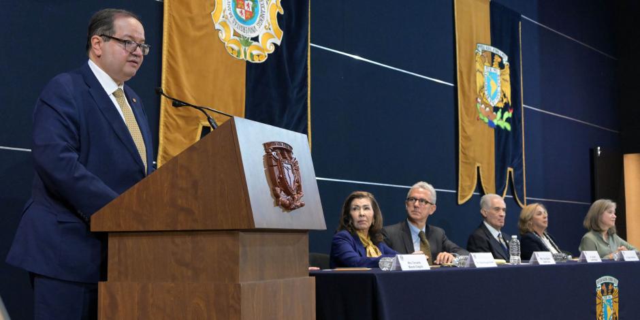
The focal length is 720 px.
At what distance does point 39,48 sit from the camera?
3.51 metres

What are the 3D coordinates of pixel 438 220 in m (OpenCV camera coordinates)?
(1.05, 0.54, 6.36)

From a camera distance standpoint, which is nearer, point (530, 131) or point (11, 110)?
point (11, 110)

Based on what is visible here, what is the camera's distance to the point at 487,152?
6914mm

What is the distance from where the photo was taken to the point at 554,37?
838 centimetres

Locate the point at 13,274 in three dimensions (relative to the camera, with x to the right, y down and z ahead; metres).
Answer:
(-1.42, 0.53, 3.30)

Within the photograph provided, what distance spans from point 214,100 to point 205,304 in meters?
2.73

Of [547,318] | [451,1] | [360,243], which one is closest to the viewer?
[547,318]

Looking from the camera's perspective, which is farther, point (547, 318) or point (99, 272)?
point (547, 318)

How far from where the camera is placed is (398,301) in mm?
2490

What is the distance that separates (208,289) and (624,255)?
11.2 feet

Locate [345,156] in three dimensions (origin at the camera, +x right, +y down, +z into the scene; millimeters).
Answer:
(195, -29, 5453)

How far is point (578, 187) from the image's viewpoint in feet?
28.0

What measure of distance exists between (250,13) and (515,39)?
3770 mm

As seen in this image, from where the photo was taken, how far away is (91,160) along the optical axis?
2.06 meters

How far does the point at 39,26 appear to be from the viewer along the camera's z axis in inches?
138

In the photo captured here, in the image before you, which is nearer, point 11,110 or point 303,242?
point 303,242

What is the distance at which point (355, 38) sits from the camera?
5.65 m

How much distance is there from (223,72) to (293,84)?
65cm

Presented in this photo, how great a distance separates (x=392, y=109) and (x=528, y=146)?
237 centimetres

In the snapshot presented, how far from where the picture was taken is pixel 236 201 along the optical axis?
1.76 meters

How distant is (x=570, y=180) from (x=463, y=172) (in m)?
2.38

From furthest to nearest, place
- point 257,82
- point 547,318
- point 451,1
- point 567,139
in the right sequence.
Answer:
point 567,139, point 451,1, point 257,82, point 547,318
